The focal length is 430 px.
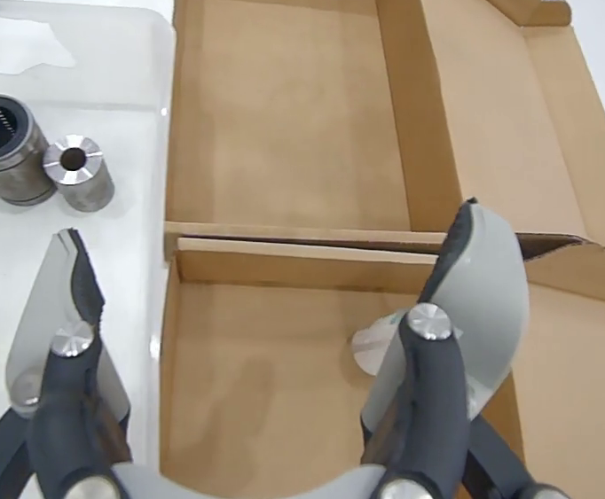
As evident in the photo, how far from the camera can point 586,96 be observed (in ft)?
1.580

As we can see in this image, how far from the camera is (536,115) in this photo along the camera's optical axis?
0.449 metres

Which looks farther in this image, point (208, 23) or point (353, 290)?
point (208, 23)

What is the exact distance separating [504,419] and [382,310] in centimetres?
10.9

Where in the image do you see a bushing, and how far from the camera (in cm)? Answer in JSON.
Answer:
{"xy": [78, 172], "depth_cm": 27.3}

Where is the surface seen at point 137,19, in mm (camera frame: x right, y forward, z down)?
(-112, 265, -155)

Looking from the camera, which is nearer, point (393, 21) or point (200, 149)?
point (200, 149)

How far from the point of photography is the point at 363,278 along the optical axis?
318 mm

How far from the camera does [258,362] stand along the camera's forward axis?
311mm

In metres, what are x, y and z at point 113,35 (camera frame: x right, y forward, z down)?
(-0.133, 0.276, -0.150)

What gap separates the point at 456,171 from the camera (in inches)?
12.62

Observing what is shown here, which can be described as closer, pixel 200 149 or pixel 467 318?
pixel 467 318

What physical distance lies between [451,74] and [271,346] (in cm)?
26.9

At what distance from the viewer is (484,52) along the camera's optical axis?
0.415 meters

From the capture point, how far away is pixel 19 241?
0.299 metres

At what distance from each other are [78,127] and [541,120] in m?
0.461

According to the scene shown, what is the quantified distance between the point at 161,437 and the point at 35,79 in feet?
0.918

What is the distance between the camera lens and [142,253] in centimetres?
31.9
